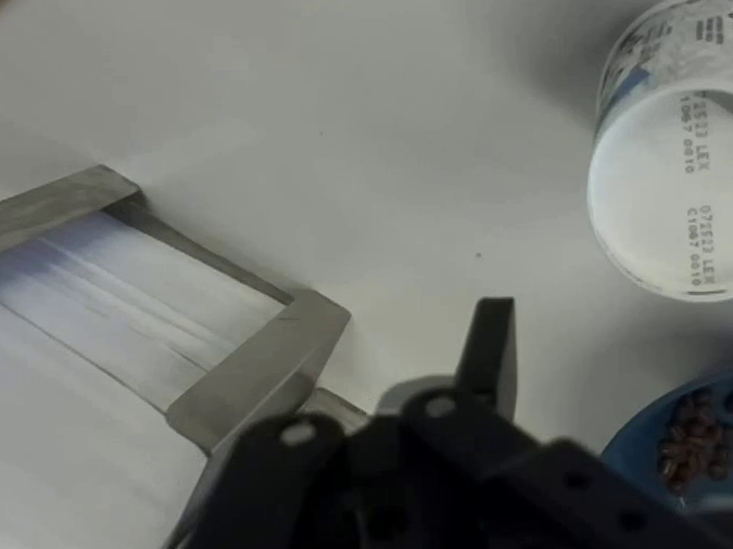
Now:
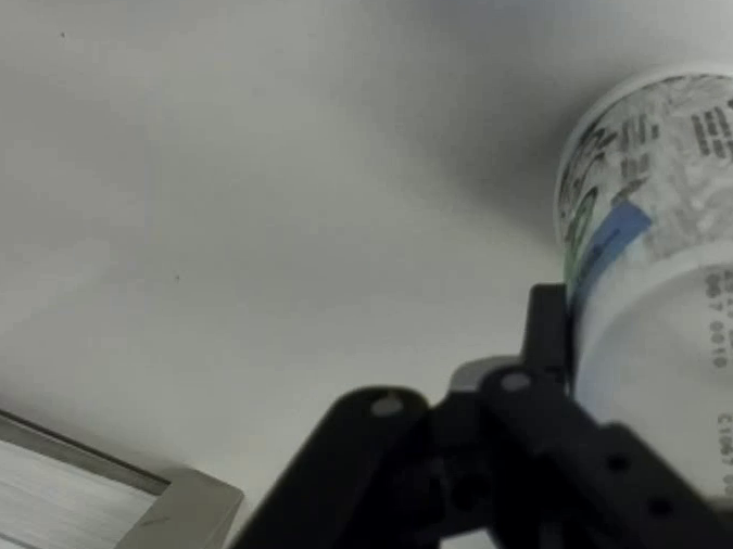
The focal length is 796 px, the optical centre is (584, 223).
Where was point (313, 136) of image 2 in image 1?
[434, 27]
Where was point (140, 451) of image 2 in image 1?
[275, 272]
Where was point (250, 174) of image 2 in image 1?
[384, 54]
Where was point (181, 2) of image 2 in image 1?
out of view
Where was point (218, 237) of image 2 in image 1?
[354, 102]
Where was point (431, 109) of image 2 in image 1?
[527, 12]
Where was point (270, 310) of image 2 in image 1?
[387, 165]
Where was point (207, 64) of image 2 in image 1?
out of view
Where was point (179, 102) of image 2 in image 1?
out of view
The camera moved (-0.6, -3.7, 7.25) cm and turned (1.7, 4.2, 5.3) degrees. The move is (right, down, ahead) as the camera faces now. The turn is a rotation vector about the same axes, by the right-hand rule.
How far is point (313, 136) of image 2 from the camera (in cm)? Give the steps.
Same point in image 1: (434, 27)
Lens distortion: small
With the camera's turn undone = (434, 27) rotated by (-1.7, -4.2, -5.3) degrees = (357, 66)
Parallax in y = 66 - 136 = -70 px
Pixels from centre = 66 - 223 = -157 px
Depth = (focal length * move down - pixels from centre * move ahead) / parallax = (796 * (-3.7) - (-157) * 7.25) / (-70) = (-2945.2 - (-1138.25)) / (-70) = -1806.95 / (-70) = 25.8 cm
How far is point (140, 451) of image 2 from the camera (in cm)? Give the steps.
Same point in image 1: (275, 272)
Lens distortion: small
With the camera's turn undone = (275, 272) rotated by (-1.7, -4.2, -5.3) degrees = (212, 330)
Parallax in y = 330 - 451 = -121 px
Pixels from centre = 330 - 223 = 107 px
Depth = (focal length * move down - pixels from centre * move ahead) / parallax = (796 * (-3.7) - 107 * 7.25) / (-121) = (-2945.2 - 775.75) / (-121) = -3720.95 / (-121) = 30.8 cm
